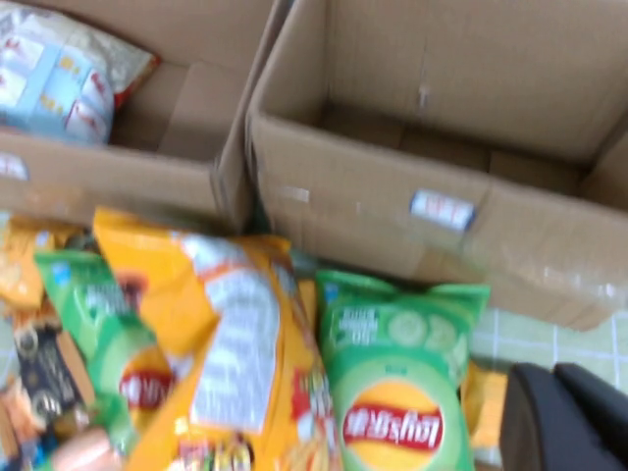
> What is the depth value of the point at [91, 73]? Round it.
Roughly 51cm from the viewpoint.
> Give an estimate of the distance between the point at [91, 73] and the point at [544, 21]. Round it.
36cm or so.
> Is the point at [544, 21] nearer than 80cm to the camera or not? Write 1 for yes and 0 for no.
1
